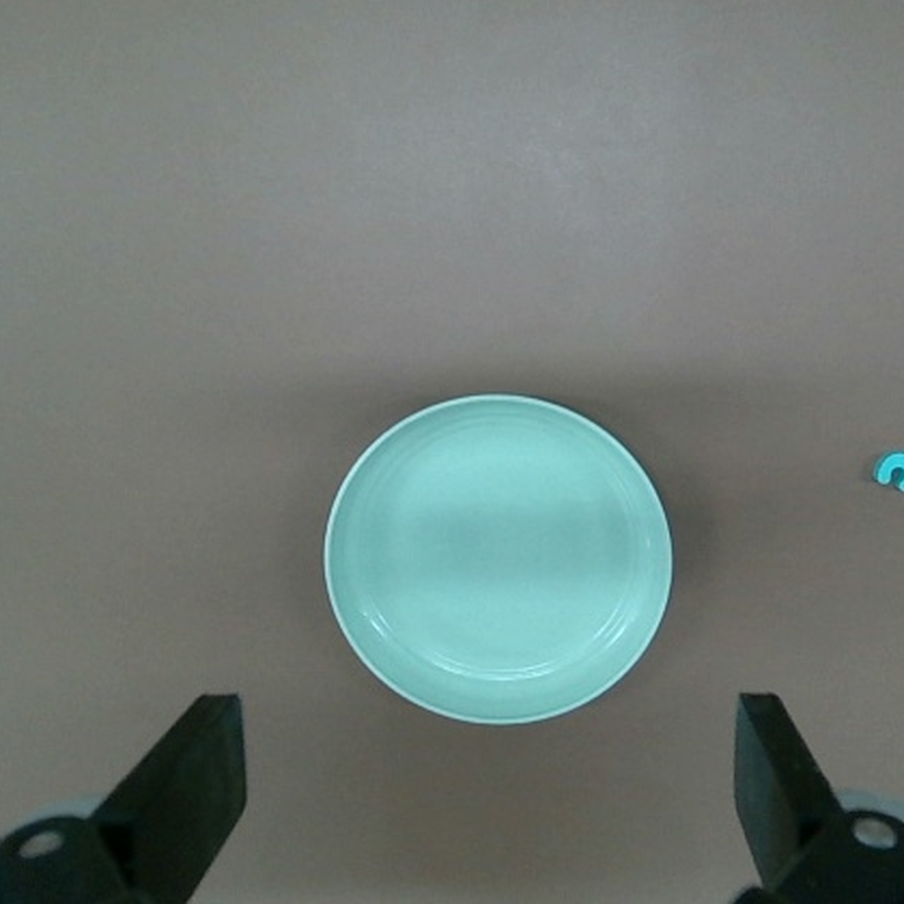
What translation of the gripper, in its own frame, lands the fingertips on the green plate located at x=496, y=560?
Left 19 mm, then down 64 mm, then forward 328 mm.

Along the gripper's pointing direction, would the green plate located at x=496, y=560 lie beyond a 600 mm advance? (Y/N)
N.

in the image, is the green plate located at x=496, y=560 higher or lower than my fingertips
Higher.

